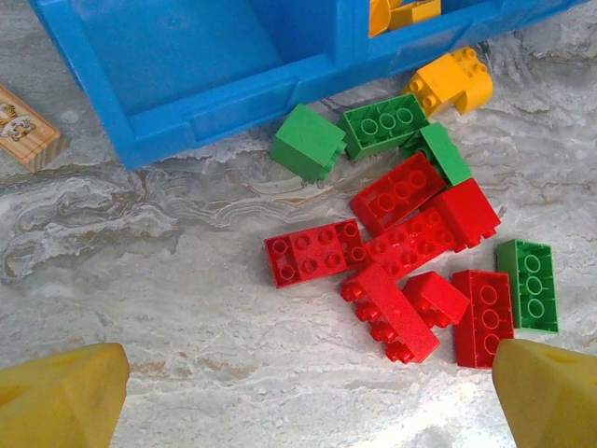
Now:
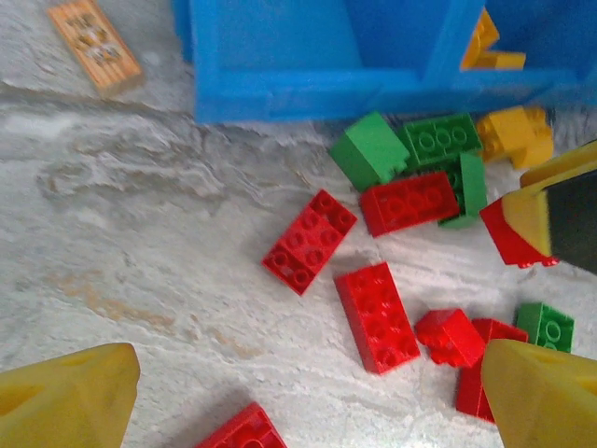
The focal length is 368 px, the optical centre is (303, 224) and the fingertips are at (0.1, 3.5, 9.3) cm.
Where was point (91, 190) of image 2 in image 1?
[49, 264]
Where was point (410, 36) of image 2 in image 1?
[313, 20]
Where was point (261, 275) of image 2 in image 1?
[236, 295]
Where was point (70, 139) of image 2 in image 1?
[13, 221]
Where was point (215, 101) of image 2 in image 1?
[133, 147]
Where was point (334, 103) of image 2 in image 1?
[258, 108]
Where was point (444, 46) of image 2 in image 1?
[345, 22]
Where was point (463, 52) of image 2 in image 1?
[366, 22]
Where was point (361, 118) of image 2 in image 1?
[289, 114]
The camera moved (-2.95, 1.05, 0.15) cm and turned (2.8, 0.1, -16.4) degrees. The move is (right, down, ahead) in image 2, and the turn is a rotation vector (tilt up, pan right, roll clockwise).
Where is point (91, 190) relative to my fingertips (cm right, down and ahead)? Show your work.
In image 1: (49, 264)
Lens distortion: small
Corrected for the turn = (49, 264) rotated by (-2.8, -0.1, 16.4) degrees = (44, 208)
Shift in x = 44 - 91 = -47 px
Pixels from centre = 44 - 303 = -259 px
Depth = (focal length × move right - pixels from centre × move ahead) / shift = (368 × (-2.95) - (-259) × 0.15) / (-47) = (-1085.6 - (-38.85)) / (-47) = -1046.75 / (-47) = 22.3 cm
Right of the camera ≈ -13.0 cm
Down from the camera ≈ -2.1 cm
Offset = (right, down, depth) - fingertips = (-13.0, -2.1, 22.3) - (0.1, 3.5, 9.3) = (-13.1, -5.6, 13.0) cm
Would the fingertips close on that exact spot? no
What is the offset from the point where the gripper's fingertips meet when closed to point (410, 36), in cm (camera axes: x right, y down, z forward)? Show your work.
In image 1: (313, 20)
Lens distortion: small
Corrected for the turn = (313, 20) rotated by (-2.8, -0.1, 16.4) degrees = (365, 53)
Shift in x = 365 - 410 = -45 px
Pixels from centre = 365 - 303 = 62 px
Depth = (focal length × move right - pixels from centre × move ahead) / shift = (368 × (-2.95) - 62 × 0.15) / (-45) = (-1085.6 - 9.3) / (-45) = -1094.9 / (-45) = 24.3 cm
Right of the camera ≈ 7.2 cm
Down from the camera ≈ -12.5 cm
Offset = (right, down, depth) - fingertips = (7.2, -12.5, 24.3) - (0.1, 3.5, 9.3) = (7.1, -16.0, 15.0) cm
Would the fingertips close on that exact spot? no
